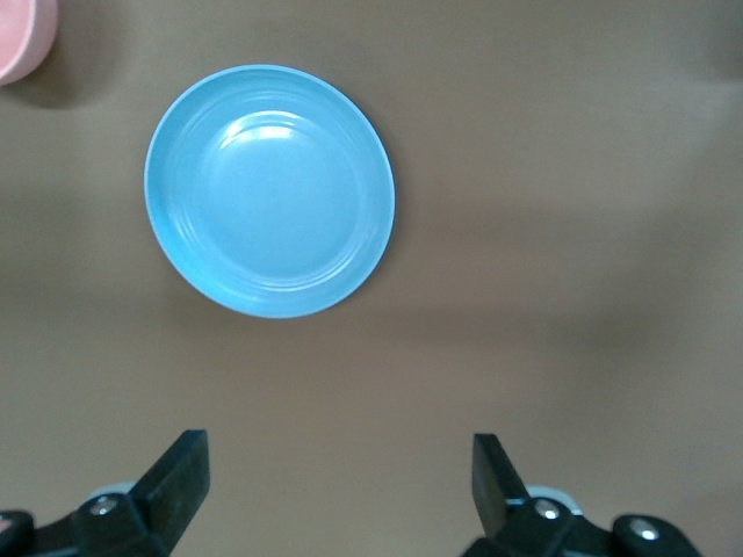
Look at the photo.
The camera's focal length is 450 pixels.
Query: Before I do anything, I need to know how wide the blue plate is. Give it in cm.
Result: 19.8 cm.
